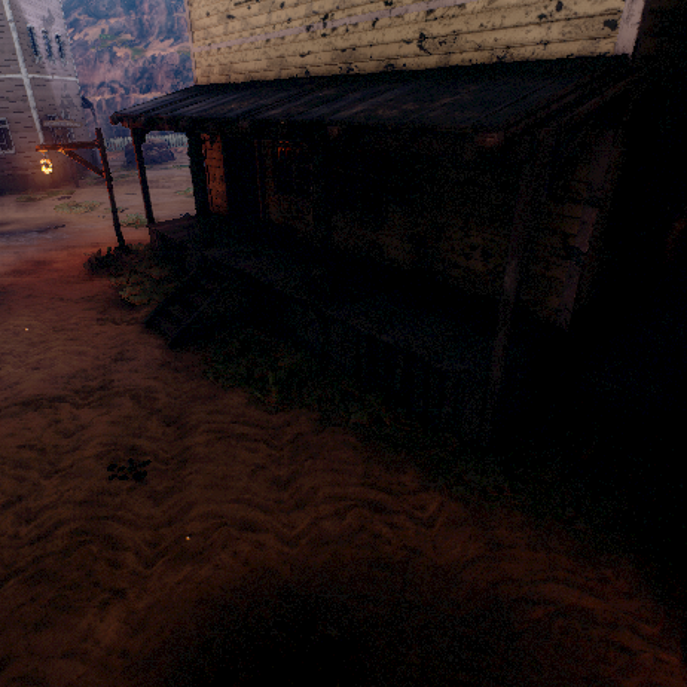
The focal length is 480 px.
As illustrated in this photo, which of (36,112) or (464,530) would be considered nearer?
(464,530)

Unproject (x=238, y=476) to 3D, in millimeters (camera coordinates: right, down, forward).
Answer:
(-1267, 1573, 5613)

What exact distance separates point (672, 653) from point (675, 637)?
0.54 ft

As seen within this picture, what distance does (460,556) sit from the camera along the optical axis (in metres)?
4.81

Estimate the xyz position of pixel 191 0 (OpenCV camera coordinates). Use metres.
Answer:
(-3.64, -8.14, 10.60)

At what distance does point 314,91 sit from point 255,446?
5.48 m

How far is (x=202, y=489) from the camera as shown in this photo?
542 cm

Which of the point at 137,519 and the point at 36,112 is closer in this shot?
the point at 137,519

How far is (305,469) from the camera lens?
5.75 metres

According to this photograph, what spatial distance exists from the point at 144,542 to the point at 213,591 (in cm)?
96

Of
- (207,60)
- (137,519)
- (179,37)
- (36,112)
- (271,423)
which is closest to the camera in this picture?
(137,519)

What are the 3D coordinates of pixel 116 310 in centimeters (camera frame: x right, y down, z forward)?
(-488, -71, 970)

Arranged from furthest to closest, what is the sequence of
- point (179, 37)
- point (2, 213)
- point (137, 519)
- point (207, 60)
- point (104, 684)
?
point (179, 37) → point (2, 213) → point (207, 60) → point (137, 519) → point (104, 684)

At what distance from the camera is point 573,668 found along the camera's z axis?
4.00 meters

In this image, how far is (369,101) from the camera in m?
5.80

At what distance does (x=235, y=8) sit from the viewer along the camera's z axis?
9501mm

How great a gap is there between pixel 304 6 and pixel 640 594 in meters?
9.52

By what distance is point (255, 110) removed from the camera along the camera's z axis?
699 cm

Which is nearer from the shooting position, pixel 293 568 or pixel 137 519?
pixel 293 568

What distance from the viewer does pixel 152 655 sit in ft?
12.7

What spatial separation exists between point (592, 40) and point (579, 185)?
1.54 m

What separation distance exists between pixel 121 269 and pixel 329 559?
9709 millimetres

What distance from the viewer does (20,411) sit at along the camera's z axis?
261 inches
